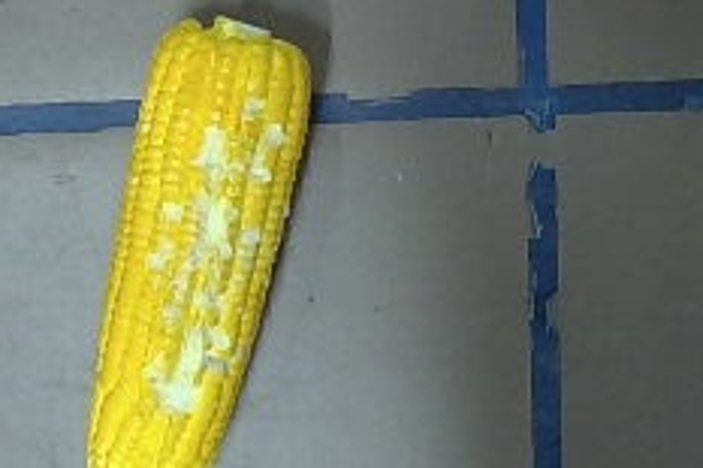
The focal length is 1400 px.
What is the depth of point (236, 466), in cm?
47.7
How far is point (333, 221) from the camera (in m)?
0.468
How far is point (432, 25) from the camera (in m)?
0.461
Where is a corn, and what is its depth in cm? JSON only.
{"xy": [224, 113], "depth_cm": 41.5}
